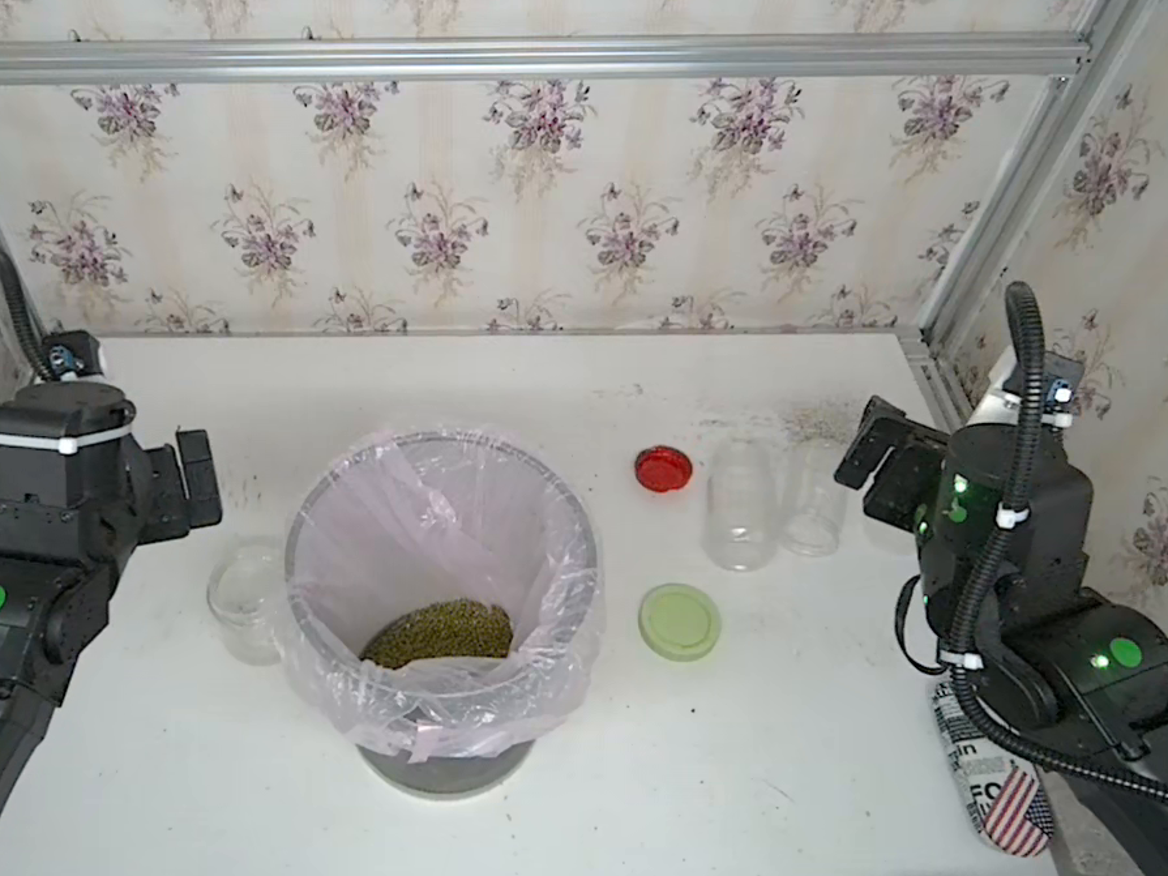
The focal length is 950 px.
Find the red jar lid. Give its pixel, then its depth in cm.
(658, 470), 109.4 cm
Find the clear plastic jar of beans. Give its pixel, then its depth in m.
(745, 469), 1.075 m
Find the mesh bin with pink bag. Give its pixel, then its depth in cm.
(440, 601), 95.4 cm
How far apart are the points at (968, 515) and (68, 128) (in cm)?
95.3
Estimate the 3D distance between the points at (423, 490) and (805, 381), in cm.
63.3
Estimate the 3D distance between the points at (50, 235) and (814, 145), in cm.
90.7
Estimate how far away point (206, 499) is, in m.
0.659
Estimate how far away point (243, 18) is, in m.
0.964
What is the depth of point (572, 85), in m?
1.033
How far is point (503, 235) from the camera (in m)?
1.170
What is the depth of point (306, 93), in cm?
103.1
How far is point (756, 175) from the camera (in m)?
1.117
